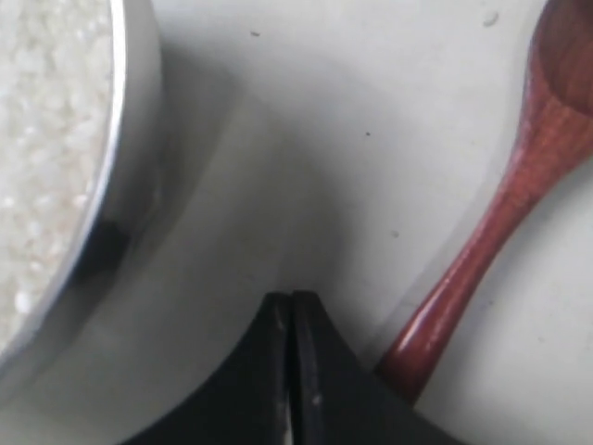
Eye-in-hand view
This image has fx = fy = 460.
Please compute the straight-line distance between the bowl located at <138, 140> and the spoon located at <490, 222>.
They're about 8.5 centimeters apart.
How far does the spoon located at <490, 222> lie from the point of view of this shot?
About 11.4 centimeters.
Of the bowl located at <138, 140> and point <530, 143>, which one is farther from the camera?
Point <530, 143> is farther.
Does point <490, 422> appear deeper in the image than point <304, 380>?
yep
Compute the depth of point <418, 386> in camera coordinates.
The depth is 11.4 centimeters.
In terms of distance from the camera, by what margin does point <331, 40> exceed point <73, 57>?
The gap is 5.3 centimeters.
From this vantage point, how far off is point <176, 243>?
I'd say 13.6 centimeters.
Measure how far point <73, 57> and point <490, 422> are from each other.
Around 12.7 centimeters.
